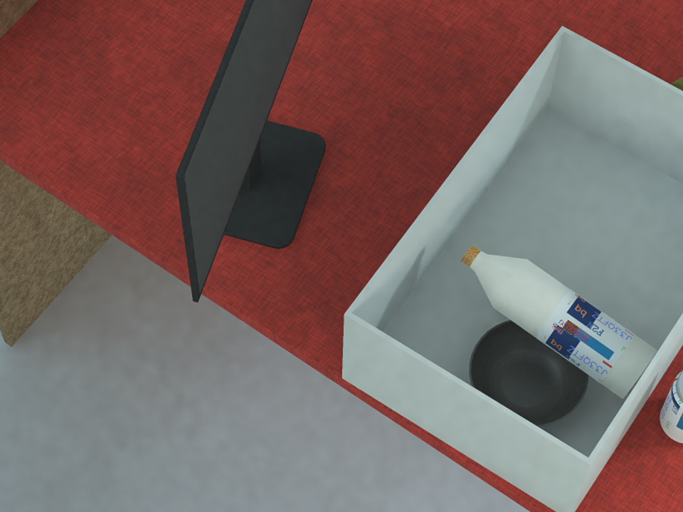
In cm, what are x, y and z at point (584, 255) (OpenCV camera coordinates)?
(38.2, -0.1, 275.0)

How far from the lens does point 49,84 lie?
2.892m

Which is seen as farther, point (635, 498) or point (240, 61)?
point (635, 498)

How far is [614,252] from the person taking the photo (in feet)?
9.032

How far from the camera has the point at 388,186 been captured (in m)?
2.808

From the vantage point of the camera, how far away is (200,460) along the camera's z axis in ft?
11.643

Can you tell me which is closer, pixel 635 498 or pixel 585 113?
pixel 635 498

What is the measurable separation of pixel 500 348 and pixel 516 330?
3.6cm

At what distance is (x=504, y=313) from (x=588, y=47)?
43.9 cm

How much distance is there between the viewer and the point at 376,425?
11.777ft

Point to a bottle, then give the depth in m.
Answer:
(562,320), 2.542 m

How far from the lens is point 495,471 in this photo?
257.0cm

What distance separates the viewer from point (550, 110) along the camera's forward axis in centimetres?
287.7

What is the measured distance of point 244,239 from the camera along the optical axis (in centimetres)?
275.3

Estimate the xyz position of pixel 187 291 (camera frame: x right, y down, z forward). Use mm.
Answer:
(-329, 75, 3730)

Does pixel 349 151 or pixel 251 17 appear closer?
pixel 251 17

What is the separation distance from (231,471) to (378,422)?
1.045ft

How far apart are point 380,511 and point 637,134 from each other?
108.1cm
